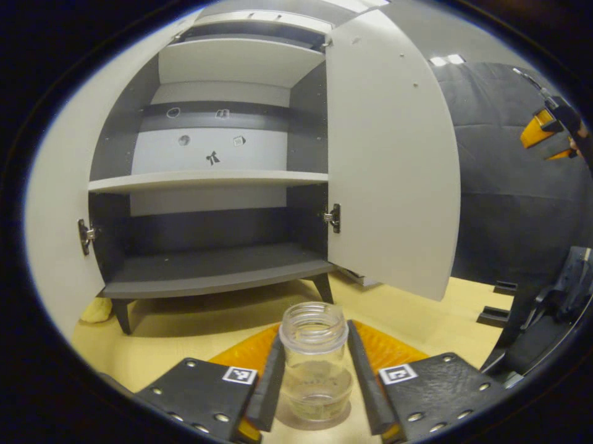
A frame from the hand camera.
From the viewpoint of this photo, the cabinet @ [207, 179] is 12 in away.
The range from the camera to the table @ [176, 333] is 11 in.
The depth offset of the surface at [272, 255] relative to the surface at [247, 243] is -5 in.
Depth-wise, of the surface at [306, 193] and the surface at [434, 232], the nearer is the surface at [434, 232].
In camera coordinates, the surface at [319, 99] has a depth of 17 in.
